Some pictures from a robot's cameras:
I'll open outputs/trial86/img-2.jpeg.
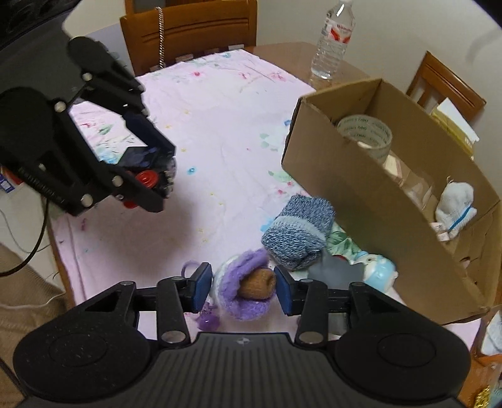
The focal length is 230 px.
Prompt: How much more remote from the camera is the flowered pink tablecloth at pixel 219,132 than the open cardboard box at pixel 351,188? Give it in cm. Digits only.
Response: 10.6

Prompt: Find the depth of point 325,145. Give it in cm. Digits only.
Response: 20.7

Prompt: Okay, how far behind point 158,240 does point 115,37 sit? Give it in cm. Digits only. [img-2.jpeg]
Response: 78.0

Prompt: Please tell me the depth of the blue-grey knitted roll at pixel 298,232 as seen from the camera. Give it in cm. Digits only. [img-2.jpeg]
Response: 20.1

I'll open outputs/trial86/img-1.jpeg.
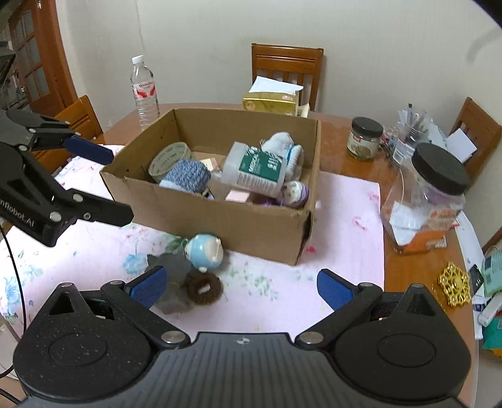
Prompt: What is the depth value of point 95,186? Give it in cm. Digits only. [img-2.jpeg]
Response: 10.8

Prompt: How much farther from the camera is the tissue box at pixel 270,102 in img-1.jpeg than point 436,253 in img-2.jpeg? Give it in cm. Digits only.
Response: 35.4

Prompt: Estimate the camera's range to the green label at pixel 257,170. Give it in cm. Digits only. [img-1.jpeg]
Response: 30.5

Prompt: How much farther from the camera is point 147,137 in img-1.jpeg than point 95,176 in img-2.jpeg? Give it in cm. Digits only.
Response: 26.2

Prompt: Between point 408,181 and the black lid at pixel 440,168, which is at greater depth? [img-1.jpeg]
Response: point 408,181

